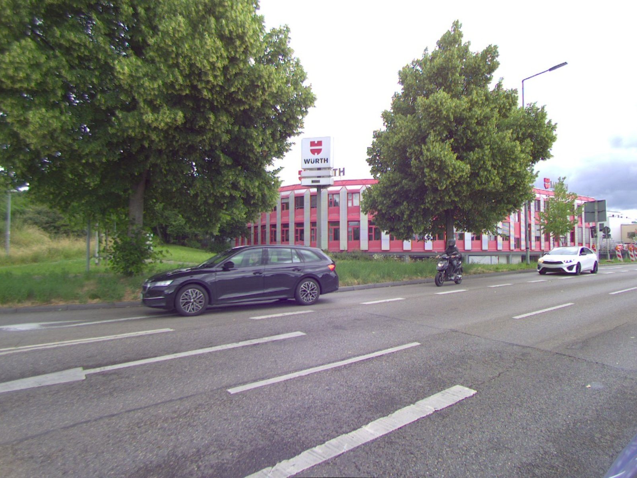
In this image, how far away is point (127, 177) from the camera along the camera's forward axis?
38.7 feet

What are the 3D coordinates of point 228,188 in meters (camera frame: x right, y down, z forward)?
(-2.62, -1.42, 11.71)

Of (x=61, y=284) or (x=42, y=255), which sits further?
(x=42, y=255)

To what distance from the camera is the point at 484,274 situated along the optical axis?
1826cm

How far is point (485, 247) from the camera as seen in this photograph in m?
40.0

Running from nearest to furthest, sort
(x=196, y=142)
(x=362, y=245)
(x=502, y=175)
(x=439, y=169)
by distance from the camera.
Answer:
(x=196, y=142) → (x=439, y=169) → (x=502, y=175) → (x=362, y=245)

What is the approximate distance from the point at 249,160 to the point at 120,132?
3354mm

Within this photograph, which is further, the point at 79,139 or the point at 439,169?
the point at 439,169

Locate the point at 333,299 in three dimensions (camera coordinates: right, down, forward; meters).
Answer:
(0.42, 1.51, 10.32)

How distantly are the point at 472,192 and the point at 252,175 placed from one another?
1123 centimetres

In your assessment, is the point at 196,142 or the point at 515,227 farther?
the point at 515,227

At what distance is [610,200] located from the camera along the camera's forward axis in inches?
1253

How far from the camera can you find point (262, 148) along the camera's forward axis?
1145cm

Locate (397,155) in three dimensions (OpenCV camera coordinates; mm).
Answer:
(4054, -4125, 20053)

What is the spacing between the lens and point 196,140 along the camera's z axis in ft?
30.9

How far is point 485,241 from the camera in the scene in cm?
3978

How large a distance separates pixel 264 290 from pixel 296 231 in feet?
146

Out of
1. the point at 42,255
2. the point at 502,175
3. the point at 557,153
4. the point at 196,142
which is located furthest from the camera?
the point at 42,255

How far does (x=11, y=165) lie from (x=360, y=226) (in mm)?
31194

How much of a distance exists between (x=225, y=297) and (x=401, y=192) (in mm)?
12696

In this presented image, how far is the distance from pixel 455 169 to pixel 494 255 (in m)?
28.7

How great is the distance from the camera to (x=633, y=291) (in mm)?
11387

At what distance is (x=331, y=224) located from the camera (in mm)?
41510
